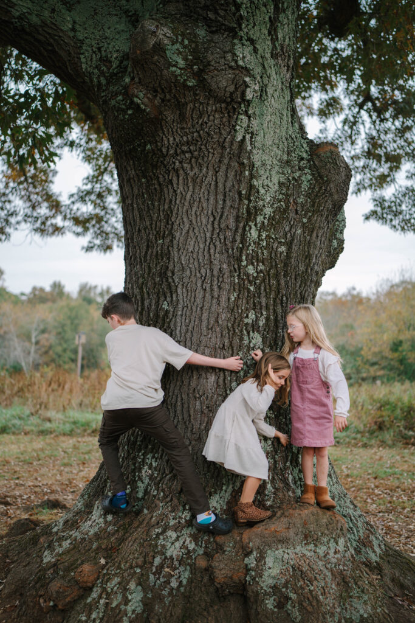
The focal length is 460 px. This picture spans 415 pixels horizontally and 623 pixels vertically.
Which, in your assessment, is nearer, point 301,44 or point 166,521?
point 166,521

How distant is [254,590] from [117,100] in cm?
328

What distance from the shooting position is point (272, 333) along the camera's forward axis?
3.29 meters

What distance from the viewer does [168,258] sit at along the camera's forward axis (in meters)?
3.29

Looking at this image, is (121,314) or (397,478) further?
(397,478)

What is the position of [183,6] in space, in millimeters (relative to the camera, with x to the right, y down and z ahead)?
(-175, -2193, 3346)

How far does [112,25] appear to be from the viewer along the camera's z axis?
3.54 m

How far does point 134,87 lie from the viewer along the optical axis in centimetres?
317

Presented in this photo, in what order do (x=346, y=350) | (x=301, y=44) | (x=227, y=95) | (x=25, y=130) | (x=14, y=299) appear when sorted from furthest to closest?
(x=14, y=299), (x=346, y=350), (x=301, y=44), (x=25, y=130), (x=227, y=95)

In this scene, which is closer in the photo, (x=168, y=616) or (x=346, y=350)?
(x=168, y=616)

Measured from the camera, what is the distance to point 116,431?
10.5 ft

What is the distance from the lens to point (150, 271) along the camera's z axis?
338 cm

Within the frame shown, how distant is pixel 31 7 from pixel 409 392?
1012cm

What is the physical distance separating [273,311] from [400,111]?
589cm

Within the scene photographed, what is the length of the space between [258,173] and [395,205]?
5808mm

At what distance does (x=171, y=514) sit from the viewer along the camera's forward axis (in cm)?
291

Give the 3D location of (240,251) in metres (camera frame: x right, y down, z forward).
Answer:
(0.23, -0.41, 3.21)

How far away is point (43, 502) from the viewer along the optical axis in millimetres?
5160

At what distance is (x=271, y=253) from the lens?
10.8 feet

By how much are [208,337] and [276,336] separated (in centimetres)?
51

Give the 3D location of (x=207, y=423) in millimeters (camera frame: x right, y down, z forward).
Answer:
(0, 743, 3100)

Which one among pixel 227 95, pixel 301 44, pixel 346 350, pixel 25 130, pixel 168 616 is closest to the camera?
pixel 168 616

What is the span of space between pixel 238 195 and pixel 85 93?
1705mm
